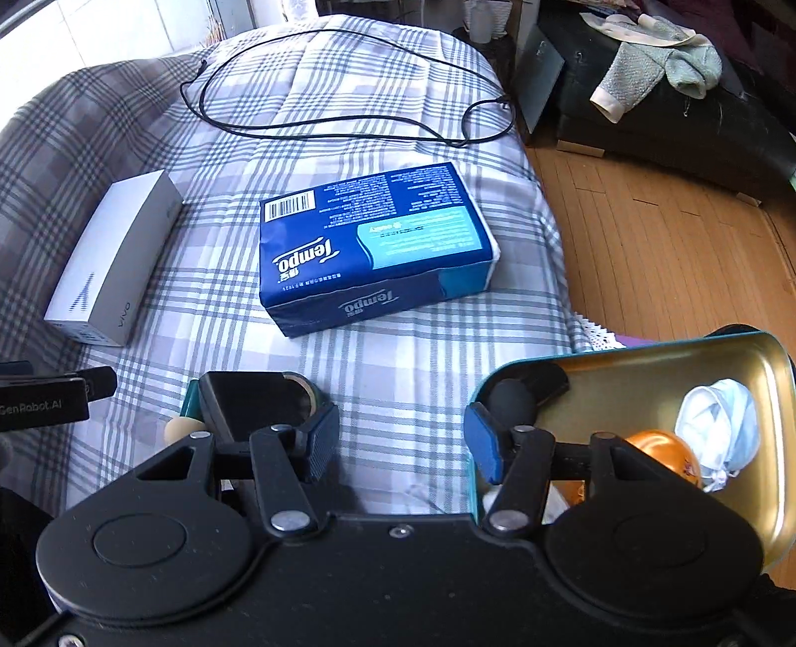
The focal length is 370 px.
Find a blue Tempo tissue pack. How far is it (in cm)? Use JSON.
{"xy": [373, 244], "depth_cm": 23.6}
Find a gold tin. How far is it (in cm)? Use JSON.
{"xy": [647, 378], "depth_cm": 23.6}
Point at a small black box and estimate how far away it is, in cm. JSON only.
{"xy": [249, 408], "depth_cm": 19.2}
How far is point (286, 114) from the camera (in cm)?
40.3
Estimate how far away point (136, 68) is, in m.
0.347
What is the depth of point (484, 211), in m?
0.322
